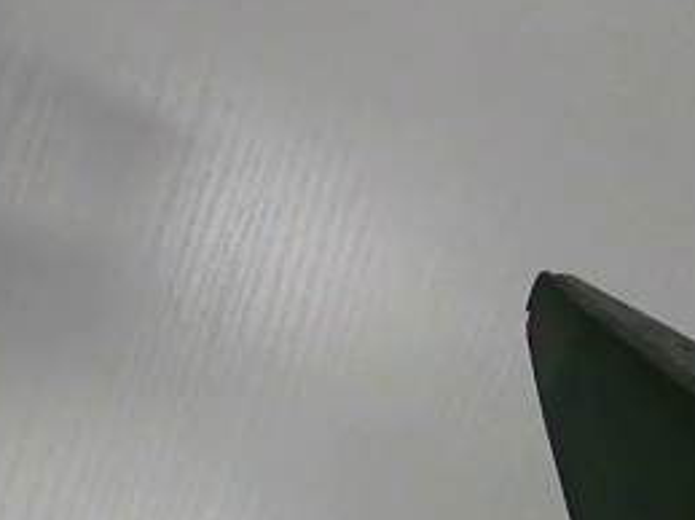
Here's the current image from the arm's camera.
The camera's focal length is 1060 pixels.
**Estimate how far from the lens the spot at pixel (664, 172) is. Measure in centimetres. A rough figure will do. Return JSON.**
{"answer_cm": 30}

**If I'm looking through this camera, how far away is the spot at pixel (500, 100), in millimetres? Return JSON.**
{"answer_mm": 276}

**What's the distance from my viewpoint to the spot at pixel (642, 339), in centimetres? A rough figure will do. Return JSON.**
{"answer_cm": 12}

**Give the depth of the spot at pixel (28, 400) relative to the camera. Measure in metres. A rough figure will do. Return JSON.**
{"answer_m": 0.24}

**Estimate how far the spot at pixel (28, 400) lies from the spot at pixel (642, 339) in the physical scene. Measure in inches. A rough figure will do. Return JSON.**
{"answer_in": 7}

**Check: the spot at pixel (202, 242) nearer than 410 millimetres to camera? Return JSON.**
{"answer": true}

